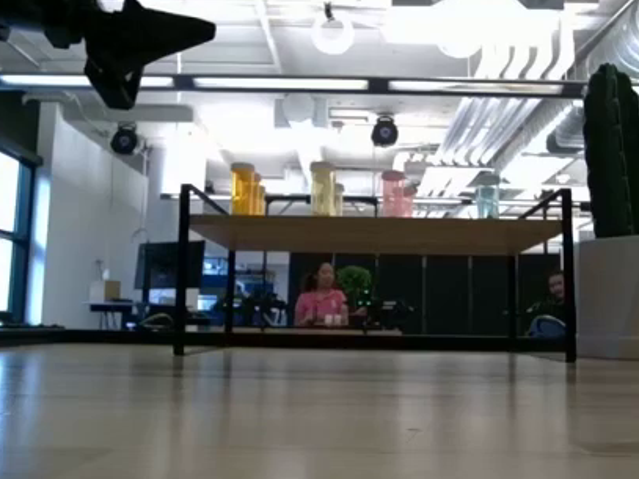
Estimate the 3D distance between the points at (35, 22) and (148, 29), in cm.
6.8
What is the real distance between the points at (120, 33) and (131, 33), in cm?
0.8
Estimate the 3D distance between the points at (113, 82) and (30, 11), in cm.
7.1
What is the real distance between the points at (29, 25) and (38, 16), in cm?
1.6
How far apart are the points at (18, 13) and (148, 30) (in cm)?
7.7
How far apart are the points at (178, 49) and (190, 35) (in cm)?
1.4
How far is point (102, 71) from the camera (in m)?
0.378
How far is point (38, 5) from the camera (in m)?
0.311
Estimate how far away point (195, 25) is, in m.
0.356
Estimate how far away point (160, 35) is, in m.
0.355
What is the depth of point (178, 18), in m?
0.358
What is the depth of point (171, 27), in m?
0.356
